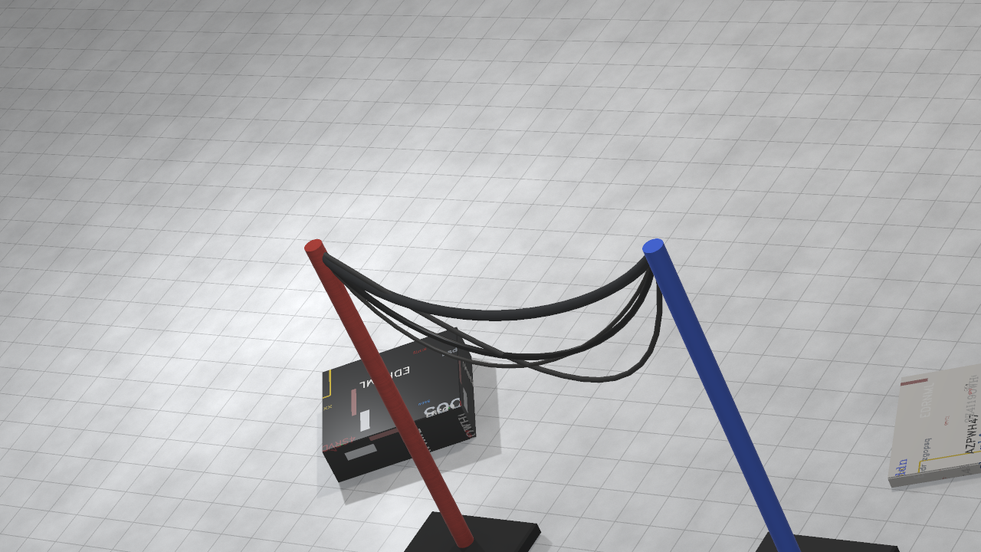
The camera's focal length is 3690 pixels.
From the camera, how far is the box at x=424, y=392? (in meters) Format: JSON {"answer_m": 3.47}
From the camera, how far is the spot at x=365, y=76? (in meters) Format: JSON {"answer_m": 4.04}
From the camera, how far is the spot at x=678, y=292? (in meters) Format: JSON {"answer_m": 2.91}
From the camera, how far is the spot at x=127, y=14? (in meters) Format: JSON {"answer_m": 4.35}
